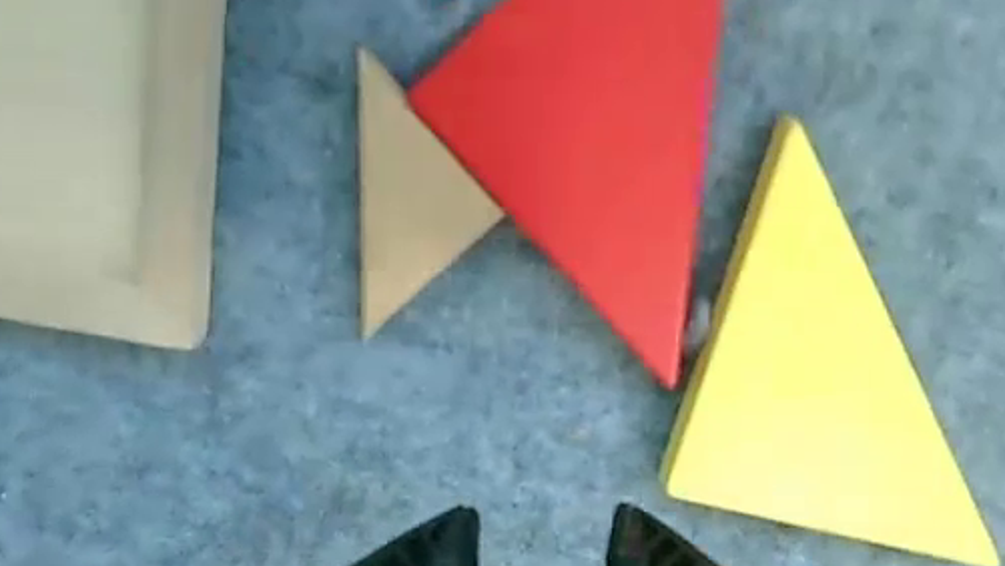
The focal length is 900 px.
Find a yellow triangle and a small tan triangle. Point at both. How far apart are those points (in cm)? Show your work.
Yellow triangle: pixel (819, 388), depth ≈ 16.3 cm
Small tan triangle: pixel (406, 195), depth ≈ 15.2 cm
Difference across the image ≈ 8.0 cm
Depth difference = 16.3 − 15.2 = 1.1 cm
Straight-line distance = √(difference across the image² + depth difference²) = √(8.0² + 1.1²) = 8.1 cm
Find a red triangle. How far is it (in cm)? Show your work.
Pixel: (604, 109)
Edge pixels: (411, 101), (707, 136)
Size in the image = √((707 − 411)² + (136 − 101)²) = 298 px
True size ≈ 4.9 cm
Distance = focal length × true size ÷ size in the image = 900 × 4.9 ÷ 298 = 14.8 cm
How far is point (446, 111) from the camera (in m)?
0.15
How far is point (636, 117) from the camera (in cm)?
14.7
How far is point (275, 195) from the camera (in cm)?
16.1
